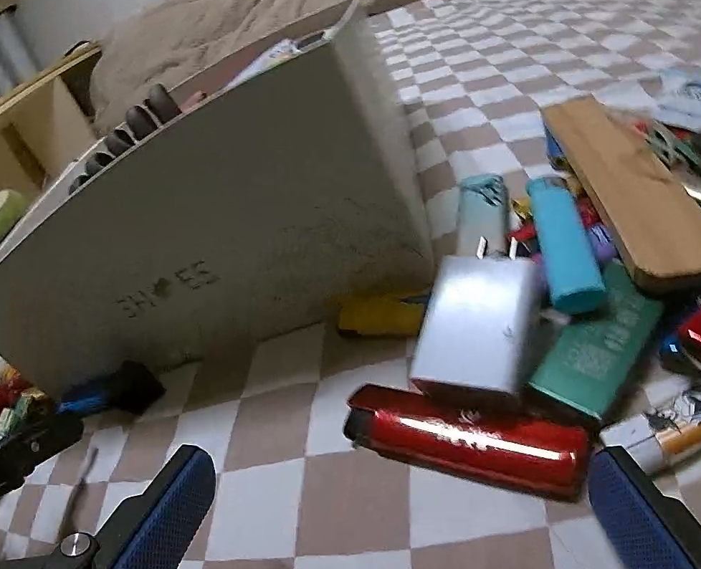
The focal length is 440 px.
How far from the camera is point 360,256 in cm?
18.6

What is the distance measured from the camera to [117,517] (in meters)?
0.07

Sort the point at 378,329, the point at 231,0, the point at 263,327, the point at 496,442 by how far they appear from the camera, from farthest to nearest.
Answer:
the point at 231,0 → the point at 263,327 → the point at 378,329 → the point at 496,442

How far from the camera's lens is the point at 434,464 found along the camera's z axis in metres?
0.13

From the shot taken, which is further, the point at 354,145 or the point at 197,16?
the point at 197,16

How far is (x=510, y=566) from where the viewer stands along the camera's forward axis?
93 mm

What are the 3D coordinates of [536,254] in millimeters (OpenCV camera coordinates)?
(74, -13, 167)

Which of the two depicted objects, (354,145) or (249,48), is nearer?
(354,145)

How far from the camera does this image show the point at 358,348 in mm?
183

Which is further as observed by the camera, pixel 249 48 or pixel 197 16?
pixel 197 16

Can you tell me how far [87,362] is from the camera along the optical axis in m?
0.24

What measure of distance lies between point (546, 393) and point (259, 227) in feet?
0.41

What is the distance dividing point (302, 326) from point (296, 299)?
0.02 metres

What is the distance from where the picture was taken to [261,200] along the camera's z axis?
169mm

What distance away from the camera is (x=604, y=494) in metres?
0.08

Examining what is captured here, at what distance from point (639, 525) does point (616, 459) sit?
0.02m

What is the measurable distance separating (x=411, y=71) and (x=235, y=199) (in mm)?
369

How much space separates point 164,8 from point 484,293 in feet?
4.07

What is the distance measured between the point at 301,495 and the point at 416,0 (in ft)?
3.21

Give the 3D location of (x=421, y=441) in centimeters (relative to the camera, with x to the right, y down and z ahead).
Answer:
(2.1, 4.8, 12.7)

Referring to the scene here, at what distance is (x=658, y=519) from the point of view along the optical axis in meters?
0.06

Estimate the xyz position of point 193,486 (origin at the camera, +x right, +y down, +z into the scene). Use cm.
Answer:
(-3.9, 4.7, 9.4)

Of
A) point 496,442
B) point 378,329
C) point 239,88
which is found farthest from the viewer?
point 378,329
